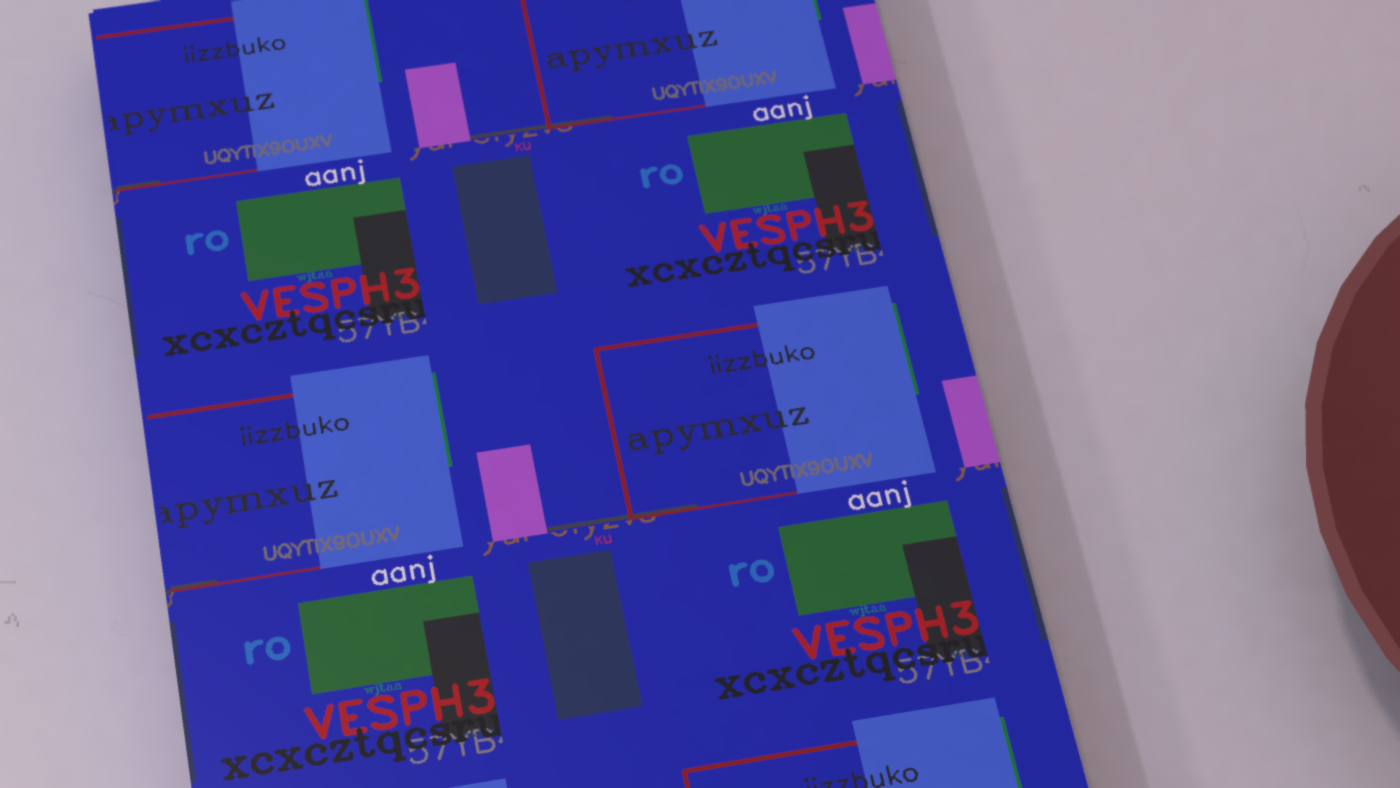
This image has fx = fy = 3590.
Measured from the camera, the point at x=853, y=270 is sixty-seven centimetres away.
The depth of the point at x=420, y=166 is sixty-eight centimetres.
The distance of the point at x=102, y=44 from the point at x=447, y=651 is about fifteen centimetres.
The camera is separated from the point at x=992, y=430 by sixty-eight centimetres.
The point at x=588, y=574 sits sixty-four centimetres from the camera.
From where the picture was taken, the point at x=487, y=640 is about sixty-three centimetres away.
